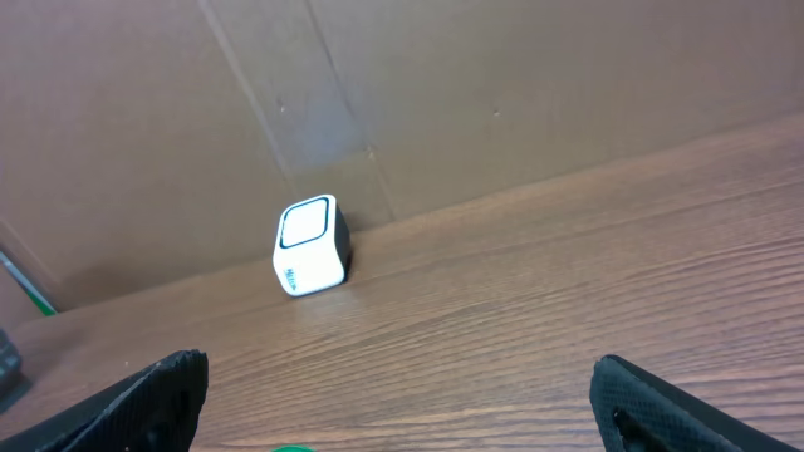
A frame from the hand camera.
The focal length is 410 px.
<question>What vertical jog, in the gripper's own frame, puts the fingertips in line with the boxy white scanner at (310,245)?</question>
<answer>down: 0.172m</answer>
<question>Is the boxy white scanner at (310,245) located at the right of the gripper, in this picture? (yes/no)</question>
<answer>no</answer>
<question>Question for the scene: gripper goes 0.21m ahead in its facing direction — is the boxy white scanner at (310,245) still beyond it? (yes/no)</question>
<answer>yes</answer>
